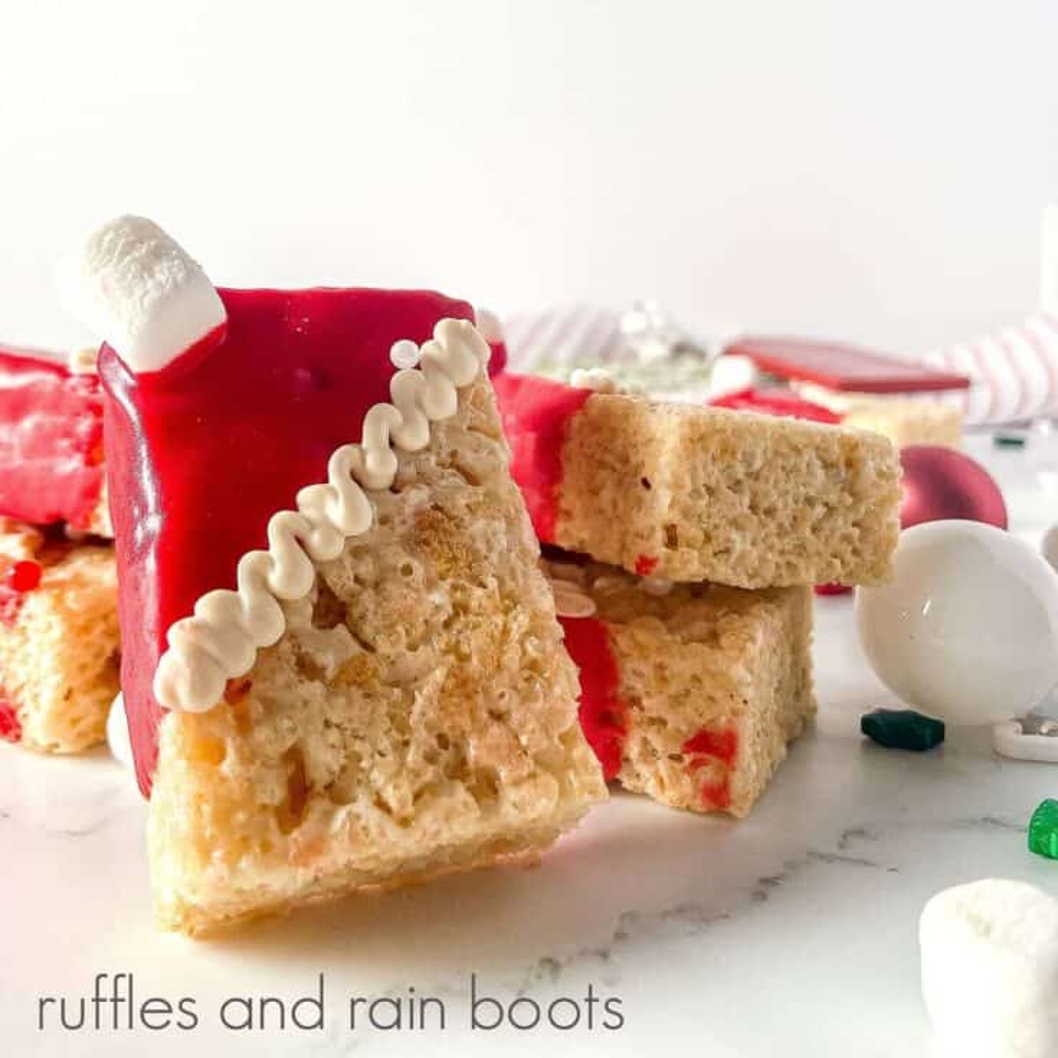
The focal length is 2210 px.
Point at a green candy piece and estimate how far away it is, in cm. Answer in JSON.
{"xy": [903, 730], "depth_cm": 35.3}
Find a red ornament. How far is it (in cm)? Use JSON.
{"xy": [947, 488], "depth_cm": 43.8}
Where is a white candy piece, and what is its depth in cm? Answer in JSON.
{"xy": [140, 292], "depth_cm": 29.2}
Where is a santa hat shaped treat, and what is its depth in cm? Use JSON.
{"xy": [320, 592], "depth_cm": 29.4}
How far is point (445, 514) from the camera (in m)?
0.303
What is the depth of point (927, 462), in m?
0.443
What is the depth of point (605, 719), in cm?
33.8
